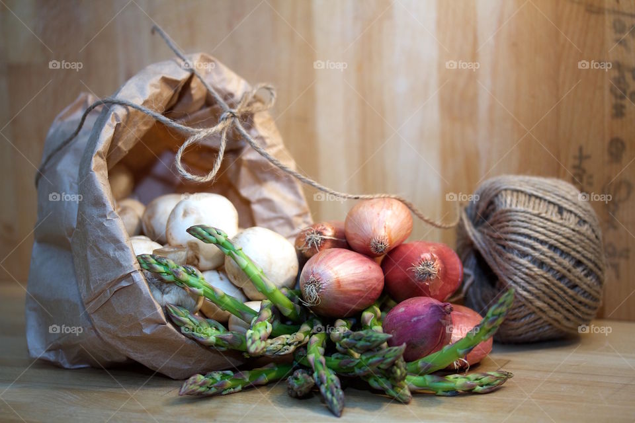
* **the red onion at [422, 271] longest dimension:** 5 cm.
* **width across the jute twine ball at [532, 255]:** 11 cm.
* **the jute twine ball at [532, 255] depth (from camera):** 58 cm.
